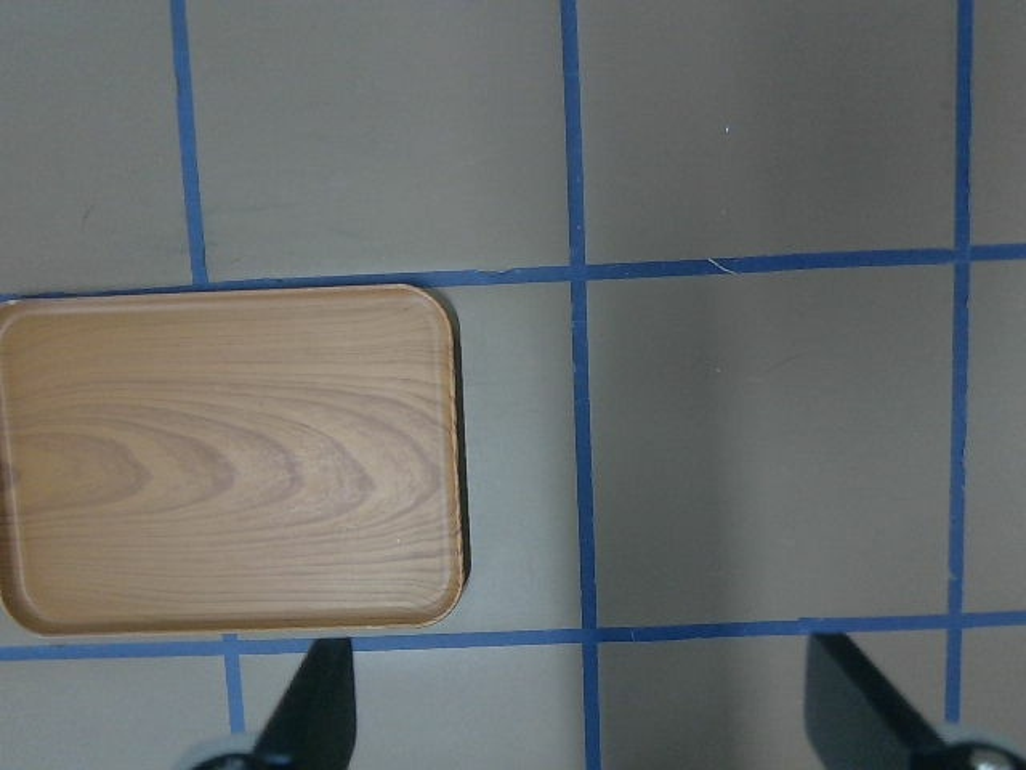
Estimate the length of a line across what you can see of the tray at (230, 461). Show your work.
Physical size ≈ 22.6 cm
Edge pixels: (221, 292), (234, 628)
Size in pixels = √((234 − 221)² + (628 − 292)²) = 336 px
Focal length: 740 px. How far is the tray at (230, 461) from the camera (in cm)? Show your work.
Depth = focal length × physical size ÷ size in pixels = 740 × 22.6 ÷ 336 = 49.8 cm
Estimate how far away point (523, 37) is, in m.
0.463
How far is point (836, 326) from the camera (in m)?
0.477
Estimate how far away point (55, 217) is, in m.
0.479
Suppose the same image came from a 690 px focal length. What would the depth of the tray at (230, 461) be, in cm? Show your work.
Depth = focal length × physical size ÷ size in pixels = 690 × 22.6 ÷ 336 = 46.4 cm
